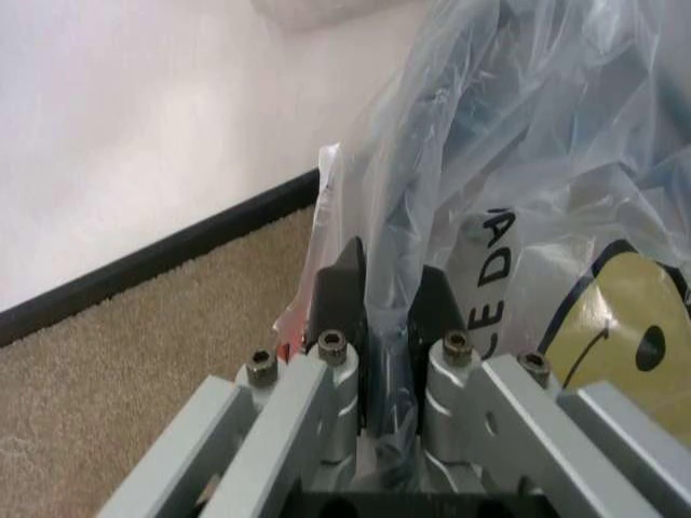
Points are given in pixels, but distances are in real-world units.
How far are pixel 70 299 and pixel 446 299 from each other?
509mm

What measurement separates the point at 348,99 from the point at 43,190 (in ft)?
1.026

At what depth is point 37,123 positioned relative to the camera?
0.288 m

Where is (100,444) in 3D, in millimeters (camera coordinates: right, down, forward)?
(-295, 166, 420)

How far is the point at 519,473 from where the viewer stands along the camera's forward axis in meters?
0.070

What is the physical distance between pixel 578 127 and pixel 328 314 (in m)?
0.143

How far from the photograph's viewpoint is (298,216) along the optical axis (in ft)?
1.635

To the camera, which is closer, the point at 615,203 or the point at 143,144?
the point at 615,203

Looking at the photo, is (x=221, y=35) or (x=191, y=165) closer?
(x=221, y=35)

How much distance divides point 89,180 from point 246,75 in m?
0.178

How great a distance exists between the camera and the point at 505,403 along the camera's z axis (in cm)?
7.3

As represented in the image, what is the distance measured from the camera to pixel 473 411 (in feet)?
0.276

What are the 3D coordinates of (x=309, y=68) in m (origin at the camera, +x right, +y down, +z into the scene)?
(-0.035, -0.143, 0.347)

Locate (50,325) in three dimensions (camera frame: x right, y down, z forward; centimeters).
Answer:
(-38.7, 6.3, 45.6)

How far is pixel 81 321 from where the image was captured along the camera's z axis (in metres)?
0.461

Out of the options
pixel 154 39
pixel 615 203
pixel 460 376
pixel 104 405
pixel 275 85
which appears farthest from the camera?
pixel 104 405

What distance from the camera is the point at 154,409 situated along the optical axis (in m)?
0.431

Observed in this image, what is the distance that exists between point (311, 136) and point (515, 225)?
0.290 meters

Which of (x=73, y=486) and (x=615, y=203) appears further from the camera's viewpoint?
(x=73, y=486)

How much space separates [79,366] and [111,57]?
0.321 meters

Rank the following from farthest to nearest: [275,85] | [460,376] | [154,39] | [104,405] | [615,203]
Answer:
[104,405] > [275,85] > [154,39] > [615,203] > [460,376]

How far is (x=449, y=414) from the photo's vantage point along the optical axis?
92 mm

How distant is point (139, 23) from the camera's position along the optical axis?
26.5cm
